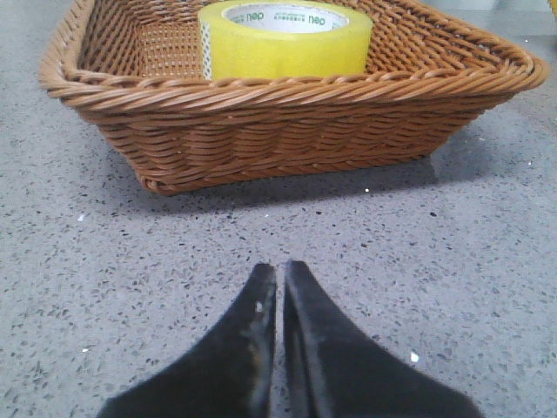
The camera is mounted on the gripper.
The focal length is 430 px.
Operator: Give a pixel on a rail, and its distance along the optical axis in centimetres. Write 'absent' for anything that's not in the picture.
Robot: absent
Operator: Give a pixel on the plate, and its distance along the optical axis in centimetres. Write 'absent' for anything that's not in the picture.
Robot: absent
